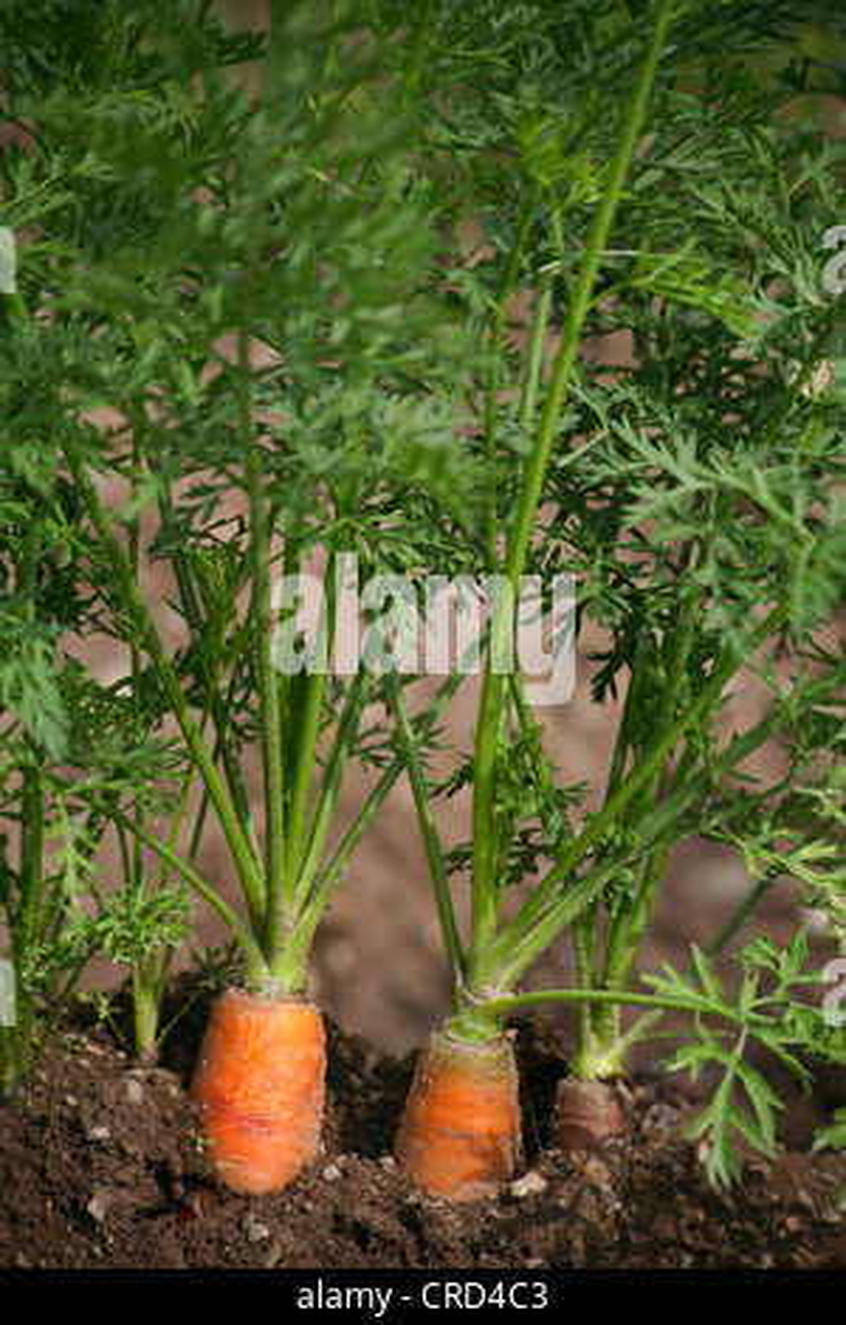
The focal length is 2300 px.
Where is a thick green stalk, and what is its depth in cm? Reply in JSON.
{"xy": [263, 644], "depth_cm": 57.3}
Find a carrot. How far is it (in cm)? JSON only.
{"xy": [260, 1089], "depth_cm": 63.3}
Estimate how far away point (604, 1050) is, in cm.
66.1
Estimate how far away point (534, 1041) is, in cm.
71.5
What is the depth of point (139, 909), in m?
0.606
